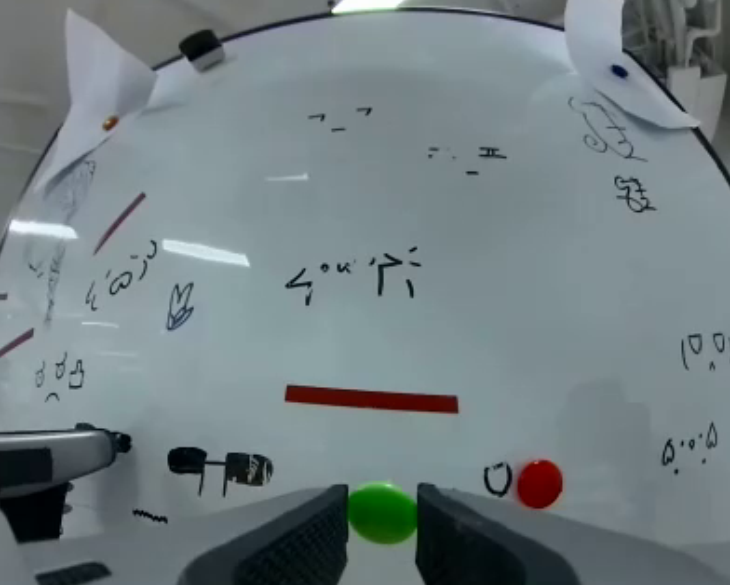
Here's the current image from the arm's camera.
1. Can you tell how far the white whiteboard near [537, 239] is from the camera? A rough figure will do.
Around 189 mm.
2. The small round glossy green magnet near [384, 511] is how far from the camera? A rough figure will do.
91 mm, roughly.
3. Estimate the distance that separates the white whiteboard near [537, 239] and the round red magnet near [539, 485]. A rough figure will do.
It's about 169 mm.
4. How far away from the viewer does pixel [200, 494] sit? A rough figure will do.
Depth: 141 mm.
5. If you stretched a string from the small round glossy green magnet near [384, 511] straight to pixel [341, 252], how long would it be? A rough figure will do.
Best guess: 158 mm.
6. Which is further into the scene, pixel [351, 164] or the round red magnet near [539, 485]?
Pixel [351, 164], it's more distant.
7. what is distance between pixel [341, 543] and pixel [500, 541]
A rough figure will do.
66 mm
